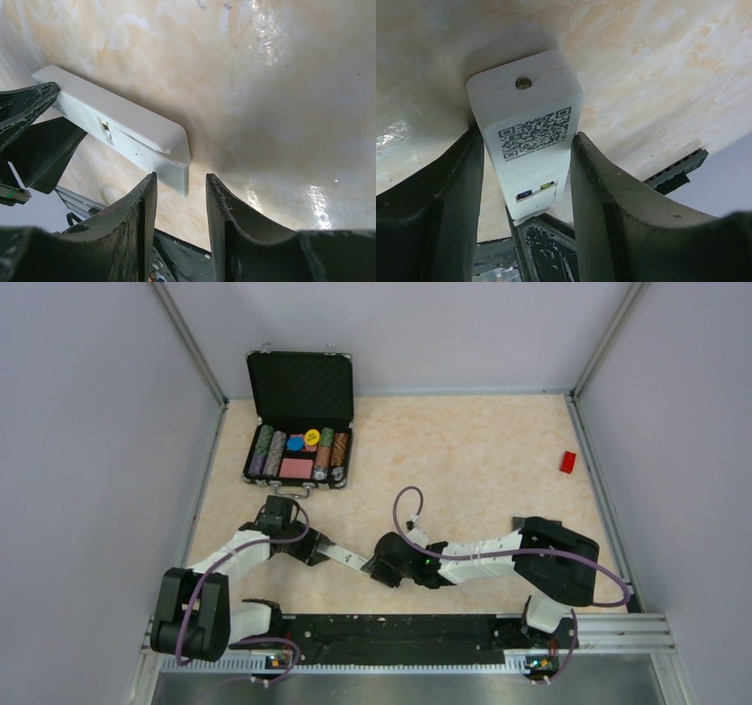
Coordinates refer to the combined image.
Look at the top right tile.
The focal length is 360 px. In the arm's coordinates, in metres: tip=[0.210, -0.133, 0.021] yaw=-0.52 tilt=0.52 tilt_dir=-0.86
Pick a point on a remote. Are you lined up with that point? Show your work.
Remote: pixel (528, 119)
Spot straight below the gripper: (524, 139)
Offset right in the picture ≈ -0.003 m
Offset up in the picture ≈ 0.037 m
Picture right, in the arm's axes = (cos(yaw), sin(yaw)) = (cos(-0.52), sin(-0.52)) = (0.868, -0.497)
Picture up, in the arm's axes = (-sin(yaw), cos(yaw)) = (0.497, 0.868)
Move = offset right · picture right + offset up · picture up = -0.003 · (0.868, -0.497) + 0.037 · (0.497, 0.868) = (0.016, 0.034) m
Goal = tip + move = (0.210, -0.133) + (0.016, 0.034) = (0.226, -0.099) m
Distance to move = √(0.016² + 0.034²) = 0.038 m
Lined up (within 0.02 m)? 0.038 ≥ 0.02, so no
